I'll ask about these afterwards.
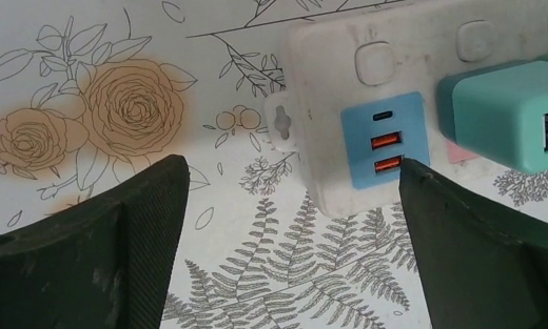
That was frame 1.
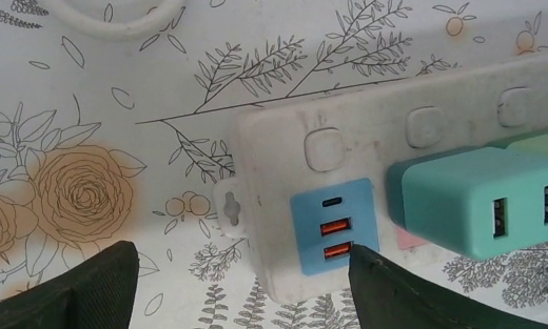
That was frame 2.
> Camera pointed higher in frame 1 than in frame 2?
no
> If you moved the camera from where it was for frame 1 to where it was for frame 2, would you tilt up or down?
up
